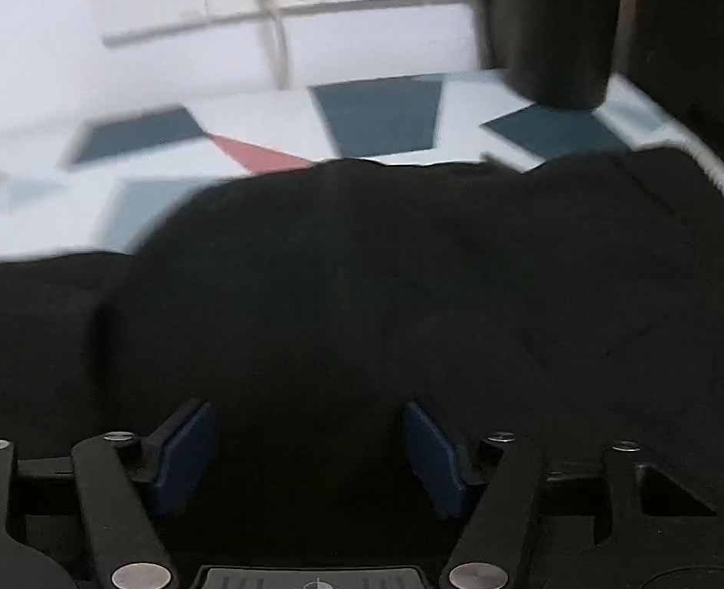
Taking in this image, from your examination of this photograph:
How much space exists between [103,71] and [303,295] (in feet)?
1.03

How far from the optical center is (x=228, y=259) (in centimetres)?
21.4

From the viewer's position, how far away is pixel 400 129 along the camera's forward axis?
14.40 inches

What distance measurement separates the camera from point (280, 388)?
0.589ft

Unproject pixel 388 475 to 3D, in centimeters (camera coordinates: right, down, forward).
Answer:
(0.8, 5.1, 15.8)

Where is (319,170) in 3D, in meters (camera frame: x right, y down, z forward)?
(-0.017, -0.051, 0.234)

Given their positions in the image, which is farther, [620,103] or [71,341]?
[620,103]

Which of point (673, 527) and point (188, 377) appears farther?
point (188, 377)

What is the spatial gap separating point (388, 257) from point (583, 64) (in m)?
0.26

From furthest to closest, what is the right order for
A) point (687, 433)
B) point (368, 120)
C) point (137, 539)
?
point (368, 120), point (687, 433), point (137, 539)

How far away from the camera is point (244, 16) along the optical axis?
38.7cm

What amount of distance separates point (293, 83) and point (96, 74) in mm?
157

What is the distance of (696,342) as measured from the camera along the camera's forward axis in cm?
18.0

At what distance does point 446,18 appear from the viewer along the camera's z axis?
416mm

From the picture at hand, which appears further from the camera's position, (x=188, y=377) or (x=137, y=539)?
(x=188, y=377)

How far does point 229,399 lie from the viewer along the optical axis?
17.9 cm

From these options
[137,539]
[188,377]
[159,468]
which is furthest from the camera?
[188,377]

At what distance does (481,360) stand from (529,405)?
2.3 cm

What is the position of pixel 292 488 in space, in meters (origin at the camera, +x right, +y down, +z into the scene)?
(-0.019, 0.055, 0.157)

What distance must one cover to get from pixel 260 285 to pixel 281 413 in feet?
0.17

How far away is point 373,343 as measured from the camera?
0.19m

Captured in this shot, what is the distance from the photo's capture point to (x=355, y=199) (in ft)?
0.72

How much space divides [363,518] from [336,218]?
0.375 ft
